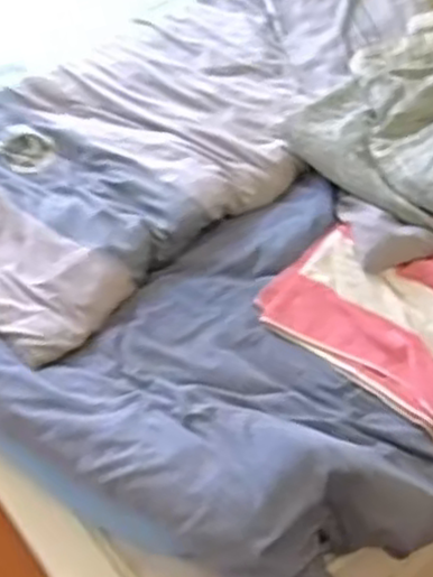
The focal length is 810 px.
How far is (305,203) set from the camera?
1.29 metres

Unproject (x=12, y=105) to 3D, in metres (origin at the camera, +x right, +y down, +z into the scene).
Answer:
(-0.366, -0.334, 1.545)

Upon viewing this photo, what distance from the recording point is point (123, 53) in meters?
1.66

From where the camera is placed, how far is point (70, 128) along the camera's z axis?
4.968 ft

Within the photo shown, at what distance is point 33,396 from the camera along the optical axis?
1.06 m

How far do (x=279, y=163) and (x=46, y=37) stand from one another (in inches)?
28.78

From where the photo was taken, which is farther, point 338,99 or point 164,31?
point 164,31

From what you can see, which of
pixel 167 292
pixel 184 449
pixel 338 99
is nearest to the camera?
pixel 184 449

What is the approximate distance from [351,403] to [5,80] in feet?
3.54

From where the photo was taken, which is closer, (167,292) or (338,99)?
(167,292)

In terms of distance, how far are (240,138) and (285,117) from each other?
0.280ft

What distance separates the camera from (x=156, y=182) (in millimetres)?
1338

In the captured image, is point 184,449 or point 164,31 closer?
point 184,449

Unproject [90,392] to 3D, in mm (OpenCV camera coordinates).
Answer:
(-156, 132, 1051)

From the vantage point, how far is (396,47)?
1439mm

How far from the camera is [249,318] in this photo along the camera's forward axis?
3.832 feet

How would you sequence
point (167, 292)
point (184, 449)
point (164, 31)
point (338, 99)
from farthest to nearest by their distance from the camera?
point (164, 31) → point (338, 99) → point (167, 292) → point (184, 449)

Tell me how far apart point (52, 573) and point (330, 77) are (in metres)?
0.98

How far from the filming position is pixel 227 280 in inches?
48.74

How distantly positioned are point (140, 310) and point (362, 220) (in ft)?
1.19

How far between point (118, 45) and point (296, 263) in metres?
0.72

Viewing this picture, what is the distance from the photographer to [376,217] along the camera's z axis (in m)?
1.21

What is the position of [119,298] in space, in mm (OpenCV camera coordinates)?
(-139, 15, 1216)
